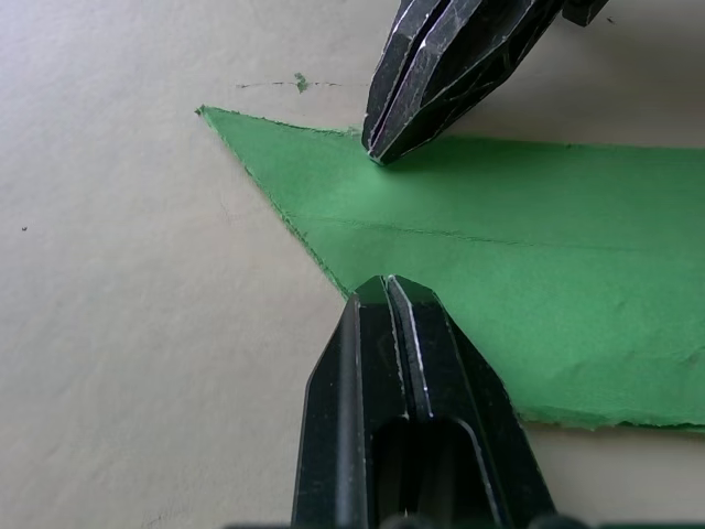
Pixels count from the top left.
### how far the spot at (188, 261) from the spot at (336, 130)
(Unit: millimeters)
54 millimeters

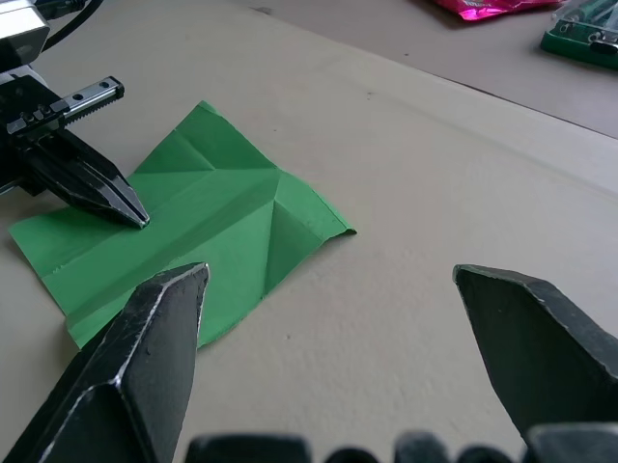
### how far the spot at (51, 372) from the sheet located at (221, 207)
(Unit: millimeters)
117 millimeters

